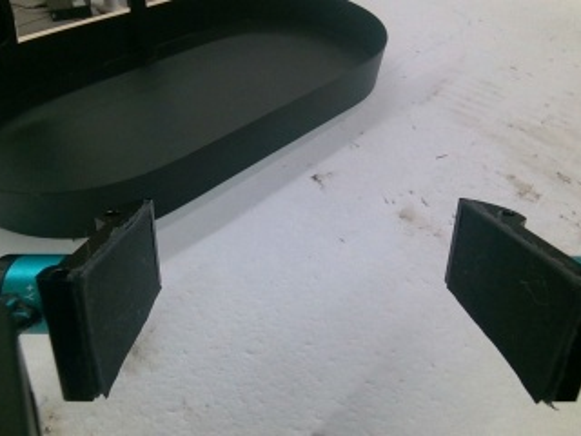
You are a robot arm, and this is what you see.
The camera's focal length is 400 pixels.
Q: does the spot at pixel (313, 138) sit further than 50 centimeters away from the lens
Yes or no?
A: no
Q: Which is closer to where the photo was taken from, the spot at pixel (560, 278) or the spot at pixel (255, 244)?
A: the spot at pixel (560, 278)
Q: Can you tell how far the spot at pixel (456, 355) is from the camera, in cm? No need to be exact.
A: 16 centimeters
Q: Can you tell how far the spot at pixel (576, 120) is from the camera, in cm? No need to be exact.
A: 29 centimeters
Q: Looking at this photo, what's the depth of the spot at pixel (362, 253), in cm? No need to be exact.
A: 19 centimeters
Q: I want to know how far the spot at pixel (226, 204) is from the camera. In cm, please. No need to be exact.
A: 20 centimeters
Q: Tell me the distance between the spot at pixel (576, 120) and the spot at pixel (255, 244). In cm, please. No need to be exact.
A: 25 centimeters
